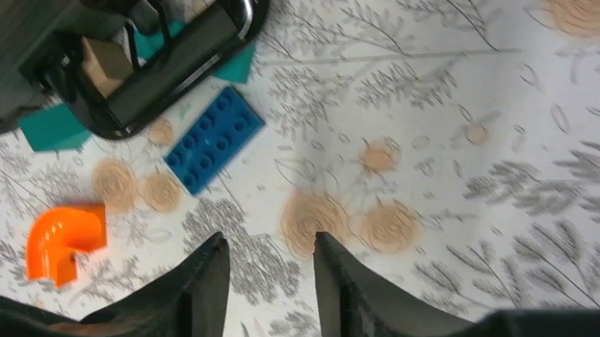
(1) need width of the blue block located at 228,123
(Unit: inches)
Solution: Looks like 1.2 in.
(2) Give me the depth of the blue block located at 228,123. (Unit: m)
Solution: Roughly 0.240 m from the viewpoint.
